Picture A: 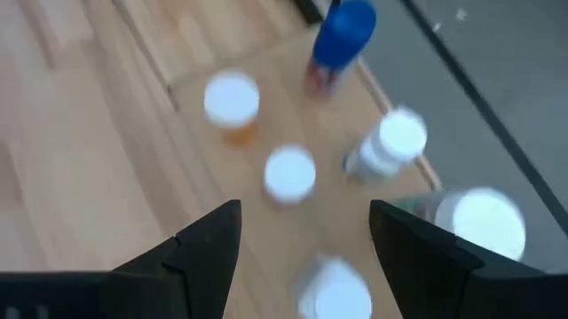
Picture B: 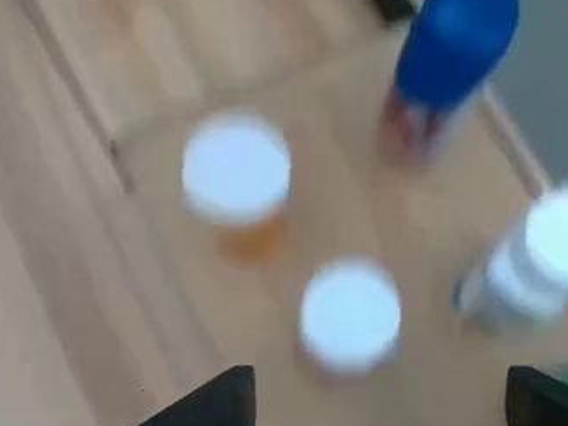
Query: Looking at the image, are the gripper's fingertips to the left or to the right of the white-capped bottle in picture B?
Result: left
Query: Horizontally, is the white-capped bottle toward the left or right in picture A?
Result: right
